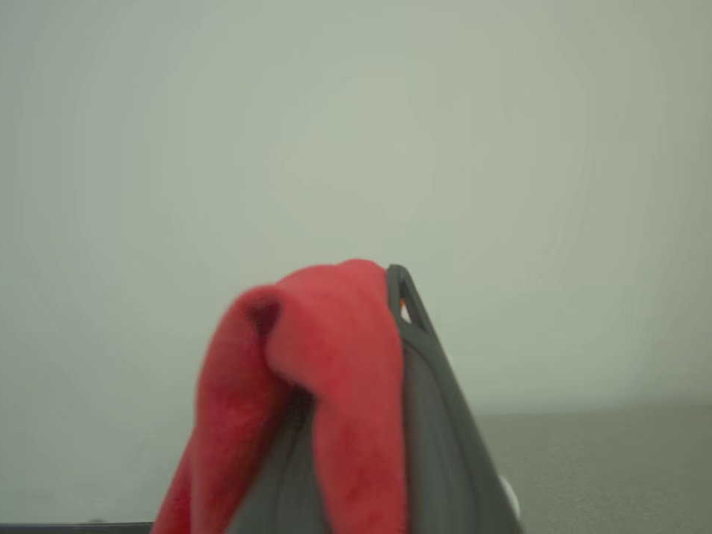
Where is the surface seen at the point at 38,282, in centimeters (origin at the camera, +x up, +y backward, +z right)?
(-2.2, -52.0, -45.9)

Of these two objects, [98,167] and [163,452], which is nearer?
[98,167]

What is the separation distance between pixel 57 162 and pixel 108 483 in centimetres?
53.8

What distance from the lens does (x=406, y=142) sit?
54.0cm

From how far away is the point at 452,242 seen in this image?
1.960ft

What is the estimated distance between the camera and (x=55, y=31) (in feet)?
1.42

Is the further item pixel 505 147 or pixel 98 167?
pixel 505 147

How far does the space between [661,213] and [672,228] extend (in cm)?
4.2

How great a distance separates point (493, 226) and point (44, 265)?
0.68 meters

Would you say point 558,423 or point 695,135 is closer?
point 558,423

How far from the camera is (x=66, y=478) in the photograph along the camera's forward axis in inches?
24.11

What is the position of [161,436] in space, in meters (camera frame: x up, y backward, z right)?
(-0.287, -0.618, -0.330)

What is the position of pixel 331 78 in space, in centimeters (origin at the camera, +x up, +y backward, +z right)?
(25.8, -49.9, -3.3)

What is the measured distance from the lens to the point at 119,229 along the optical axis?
51.7cm

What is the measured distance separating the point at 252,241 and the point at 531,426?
480mm

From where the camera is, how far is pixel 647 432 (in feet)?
1.63

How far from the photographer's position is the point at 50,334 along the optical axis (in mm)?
542

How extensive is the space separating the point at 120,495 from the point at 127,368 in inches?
10.11

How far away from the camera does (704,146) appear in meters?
0.61

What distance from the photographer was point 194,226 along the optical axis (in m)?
0.53

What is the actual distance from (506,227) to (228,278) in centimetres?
45.2
